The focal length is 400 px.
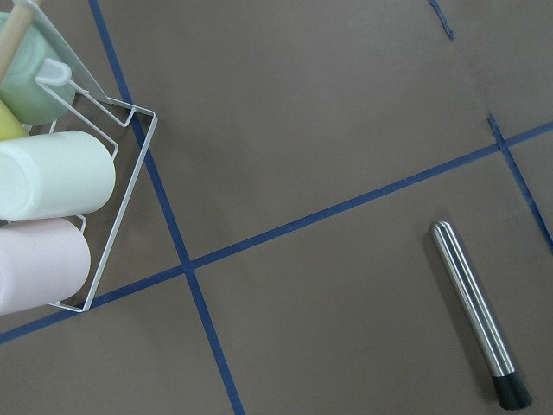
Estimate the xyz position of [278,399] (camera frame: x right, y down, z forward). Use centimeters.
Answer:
(0.2, 19.8, 42.1)

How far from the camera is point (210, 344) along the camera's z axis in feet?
1.396

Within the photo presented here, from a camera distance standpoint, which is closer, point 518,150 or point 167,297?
point 167,297

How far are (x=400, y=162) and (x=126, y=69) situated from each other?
1.111ft

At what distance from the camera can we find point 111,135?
1.488 feet

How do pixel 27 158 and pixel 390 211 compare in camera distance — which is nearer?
pixel 27 158

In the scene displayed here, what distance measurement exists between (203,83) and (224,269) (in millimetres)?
218

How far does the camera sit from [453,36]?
1.660ft

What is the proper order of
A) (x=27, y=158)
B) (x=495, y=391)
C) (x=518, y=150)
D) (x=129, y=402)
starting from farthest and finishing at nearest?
(x=518, y=150) → (x=495, y=391) → (x=129, y=402) → (x=27, y=158)

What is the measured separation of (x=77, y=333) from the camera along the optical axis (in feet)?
1.370

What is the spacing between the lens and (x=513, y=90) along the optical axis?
19.65 inches

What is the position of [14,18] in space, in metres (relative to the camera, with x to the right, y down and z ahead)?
(-0.186, -0.135, 0.282)

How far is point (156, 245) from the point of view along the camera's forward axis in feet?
1.438

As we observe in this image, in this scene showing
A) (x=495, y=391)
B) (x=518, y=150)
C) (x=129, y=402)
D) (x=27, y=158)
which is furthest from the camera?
(x=518, y=150)

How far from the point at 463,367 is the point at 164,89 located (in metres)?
0.459

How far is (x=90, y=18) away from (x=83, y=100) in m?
0.105

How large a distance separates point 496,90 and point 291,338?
390 millimetres

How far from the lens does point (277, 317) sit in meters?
0.435

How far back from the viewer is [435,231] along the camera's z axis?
45.3 centimetres

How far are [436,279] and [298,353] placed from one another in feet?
0.575

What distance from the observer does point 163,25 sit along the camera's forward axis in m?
0.481

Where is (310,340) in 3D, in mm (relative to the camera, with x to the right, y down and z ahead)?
(36, 140, 433)
